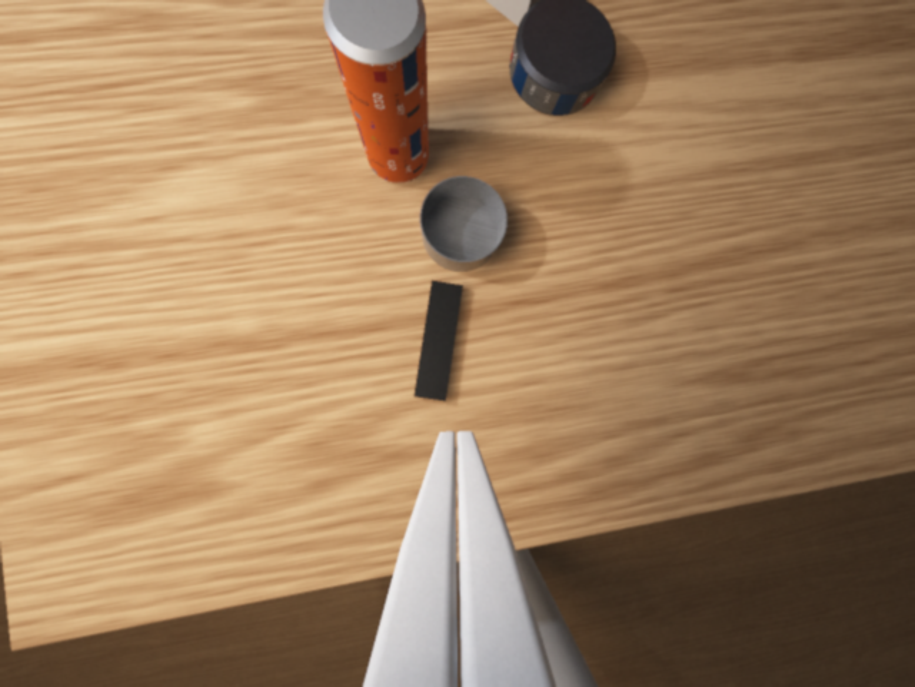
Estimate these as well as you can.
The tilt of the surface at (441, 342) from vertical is 90°.
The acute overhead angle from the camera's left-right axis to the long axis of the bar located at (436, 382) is 82°.
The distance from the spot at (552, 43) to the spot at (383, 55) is 19 centimeters.
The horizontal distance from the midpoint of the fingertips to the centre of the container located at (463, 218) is 14 centimeters.
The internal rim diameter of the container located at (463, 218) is 7 centimeters.
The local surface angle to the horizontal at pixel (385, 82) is 90°.
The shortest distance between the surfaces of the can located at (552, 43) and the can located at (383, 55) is 9 centimeters.
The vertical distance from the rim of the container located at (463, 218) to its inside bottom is 3 centimeters.
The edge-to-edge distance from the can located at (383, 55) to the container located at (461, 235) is 3 centimeters.
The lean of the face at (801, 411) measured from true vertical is 90°.
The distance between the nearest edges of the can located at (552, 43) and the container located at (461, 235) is 10 centimeters.
